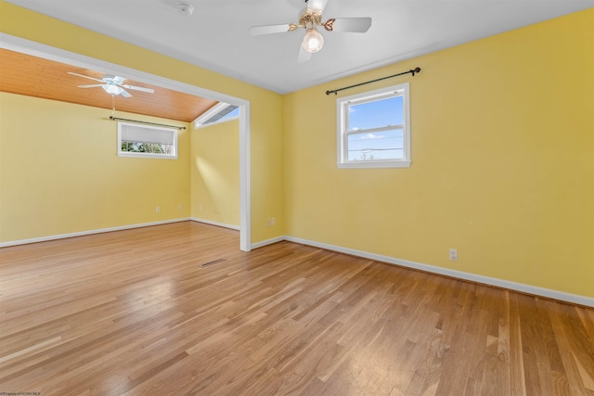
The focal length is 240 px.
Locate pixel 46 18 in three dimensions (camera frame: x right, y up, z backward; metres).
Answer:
(-2.25, 1.62, -2.14)

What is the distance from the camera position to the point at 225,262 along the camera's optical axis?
3.32 meters

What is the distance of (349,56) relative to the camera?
2.91 meters

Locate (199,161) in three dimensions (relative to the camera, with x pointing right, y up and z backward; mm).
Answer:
(-2588, 957, -6301)

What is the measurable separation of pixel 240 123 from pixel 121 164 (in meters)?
3.38

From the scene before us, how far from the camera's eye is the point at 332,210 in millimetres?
3828

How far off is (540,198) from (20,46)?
16.1ft

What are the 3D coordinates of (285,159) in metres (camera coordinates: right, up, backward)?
(-0.22, 0.71, -4.43)

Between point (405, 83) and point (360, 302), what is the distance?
267 cm

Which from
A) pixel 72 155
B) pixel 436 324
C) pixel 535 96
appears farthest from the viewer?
pixel 72 155

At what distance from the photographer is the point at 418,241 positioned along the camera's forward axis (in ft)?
9.90

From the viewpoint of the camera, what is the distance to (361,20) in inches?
71.2

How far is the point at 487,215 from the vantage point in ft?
8.42

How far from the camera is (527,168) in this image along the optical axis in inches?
92.8

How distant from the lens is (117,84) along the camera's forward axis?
3.57 metres

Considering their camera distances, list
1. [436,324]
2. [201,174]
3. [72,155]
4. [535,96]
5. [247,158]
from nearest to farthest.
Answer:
[436,324] < [535,96] < [247,158] < [72,155] < [201,174]

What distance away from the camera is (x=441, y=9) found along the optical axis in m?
2.11

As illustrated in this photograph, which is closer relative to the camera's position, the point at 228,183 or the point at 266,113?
the point at 266,113

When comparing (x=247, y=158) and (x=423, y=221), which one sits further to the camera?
(x=247, y=158)

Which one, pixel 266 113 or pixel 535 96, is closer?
pixel 535 96

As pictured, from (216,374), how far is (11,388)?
1.09 metres

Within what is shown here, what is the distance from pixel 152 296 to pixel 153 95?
4031 mm

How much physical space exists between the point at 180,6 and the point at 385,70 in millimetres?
2457
